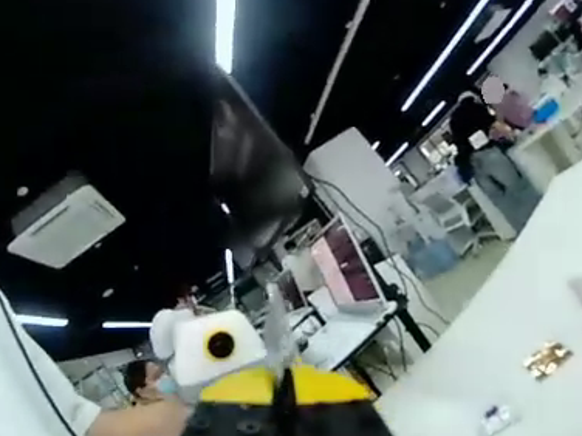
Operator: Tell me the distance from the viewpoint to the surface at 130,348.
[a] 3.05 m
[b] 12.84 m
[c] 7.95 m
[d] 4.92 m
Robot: d
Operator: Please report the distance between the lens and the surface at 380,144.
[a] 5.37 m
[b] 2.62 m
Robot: a
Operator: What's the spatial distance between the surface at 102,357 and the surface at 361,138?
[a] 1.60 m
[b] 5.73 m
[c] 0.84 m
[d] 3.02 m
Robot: b
